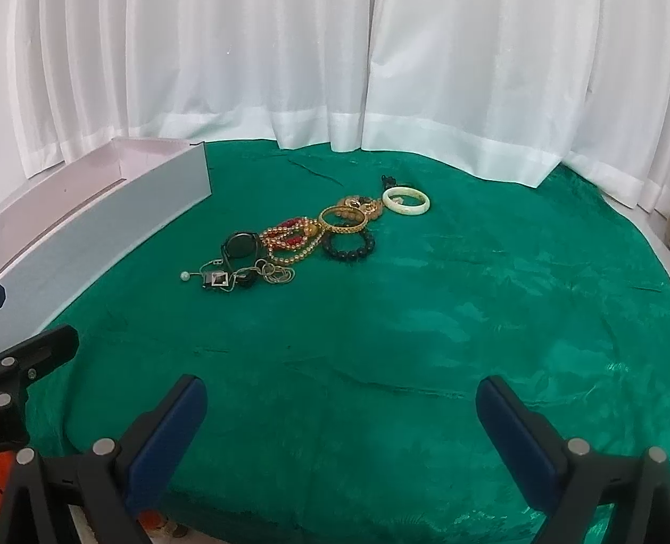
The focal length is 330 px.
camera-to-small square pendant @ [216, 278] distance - 36.4cm
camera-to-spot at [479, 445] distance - 22.4cm
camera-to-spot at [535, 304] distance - 34.7cm
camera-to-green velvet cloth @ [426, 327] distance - 32.3cm
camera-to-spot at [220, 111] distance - 70.1cm
